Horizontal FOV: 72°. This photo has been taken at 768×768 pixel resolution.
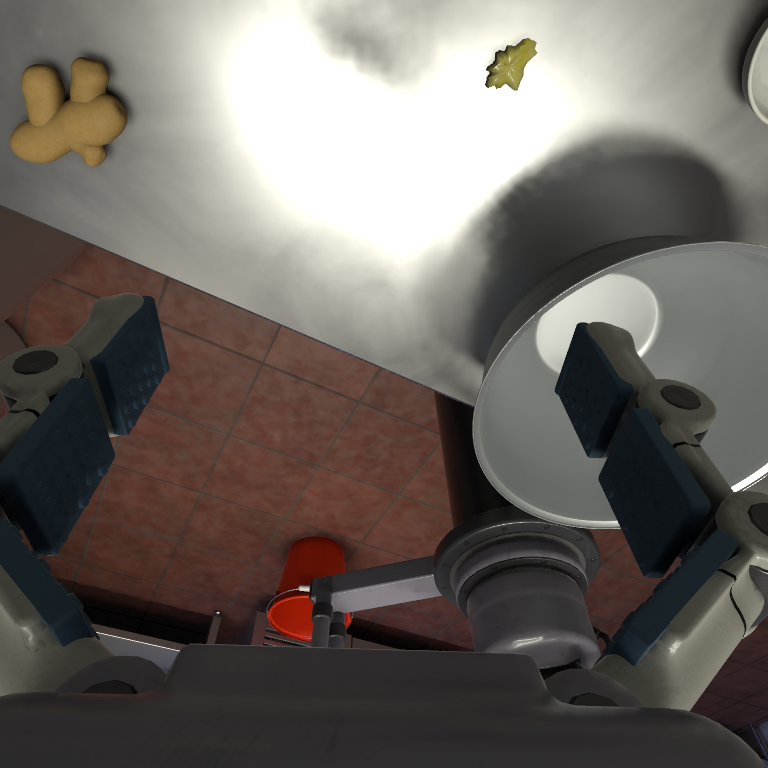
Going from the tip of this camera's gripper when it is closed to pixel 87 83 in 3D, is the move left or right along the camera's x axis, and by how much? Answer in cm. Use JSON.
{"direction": "left", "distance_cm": 18.8}

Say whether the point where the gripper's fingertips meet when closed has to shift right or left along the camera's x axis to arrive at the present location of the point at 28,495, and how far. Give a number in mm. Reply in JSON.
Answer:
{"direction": "left", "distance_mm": 54}

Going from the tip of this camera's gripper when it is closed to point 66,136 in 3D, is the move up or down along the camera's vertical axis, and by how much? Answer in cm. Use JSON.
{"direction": "up", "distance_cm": 15.8}

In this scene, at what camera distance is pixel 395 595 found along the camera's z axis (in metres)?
0.598

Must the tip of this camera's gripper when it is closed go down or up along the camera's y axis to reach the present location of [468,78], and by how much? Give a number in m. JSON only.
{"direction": "up", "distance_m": 0.200}

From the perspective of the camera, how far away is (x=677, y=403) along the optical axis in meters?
0.107

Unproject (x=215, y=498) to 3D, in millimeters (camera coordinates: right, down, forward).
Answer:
(-578, 393, 1798)

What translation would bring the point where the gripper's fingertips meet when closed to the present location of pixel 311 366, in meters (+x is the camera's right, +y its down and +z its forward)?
(-0.200, -0.039, 1.335)

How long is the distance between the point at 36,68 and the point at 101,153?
0.058 meters

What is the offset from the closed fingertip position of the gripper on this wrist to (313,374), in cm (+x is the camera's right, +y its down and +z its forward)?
(-19.6, -1.6, 135.1)

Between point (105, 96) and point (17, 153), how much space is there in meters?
0.081

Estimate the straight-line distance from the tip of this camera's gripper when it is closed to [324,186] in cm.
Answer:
30.2

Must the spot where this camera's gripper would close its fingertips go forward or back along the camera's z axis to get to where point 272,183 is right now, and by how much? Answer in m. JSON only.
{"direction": "forward", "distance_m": 0.262}

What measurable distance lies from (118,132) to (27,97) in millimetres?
58

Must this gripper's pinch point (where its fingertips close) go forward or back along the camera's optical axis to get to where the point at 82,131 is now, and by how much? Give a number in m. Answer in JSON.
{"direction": "forward", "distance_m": 0.214}

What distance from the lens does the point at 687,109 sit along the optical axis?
1.227 ft

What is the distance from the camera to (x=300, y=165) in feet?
1.294

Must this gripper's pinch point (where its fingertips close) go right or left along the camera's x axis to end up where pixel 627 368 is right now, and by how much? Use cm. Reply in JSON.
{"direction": "right", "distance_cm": 5.9}

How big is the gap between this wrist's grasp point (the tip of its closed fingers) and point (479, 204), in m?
0.313

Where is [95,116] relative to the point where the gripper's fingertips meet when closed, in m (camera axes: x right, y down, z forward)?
(-0.187, -0.167, 0.209)
